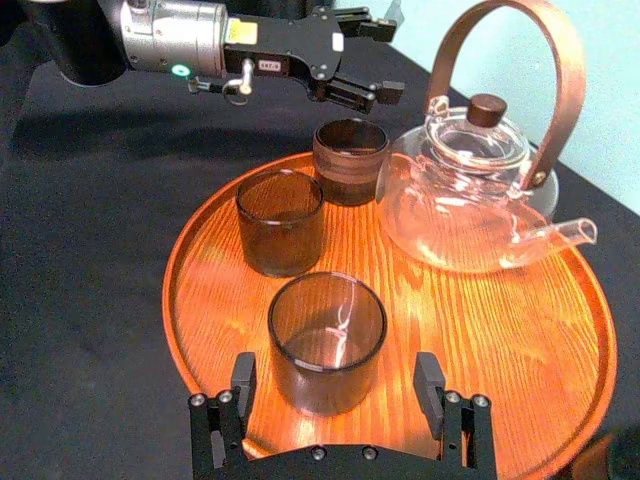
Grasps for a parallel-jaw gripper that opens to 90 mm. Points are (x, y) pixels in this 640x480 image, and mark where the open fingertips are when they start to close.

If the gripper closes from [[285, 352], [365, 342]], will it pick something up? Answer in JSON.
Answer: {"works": false, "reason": "too_narrow"}

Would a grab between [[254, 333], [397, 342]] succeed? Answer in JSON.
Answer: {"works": true}

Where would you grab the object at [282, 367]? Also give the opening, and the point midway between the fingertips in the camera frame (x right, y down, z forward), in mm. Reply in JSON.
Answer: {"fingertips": [[253, 340], [397, 347]], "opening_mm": 87, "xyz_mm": [2, 59, 237]}

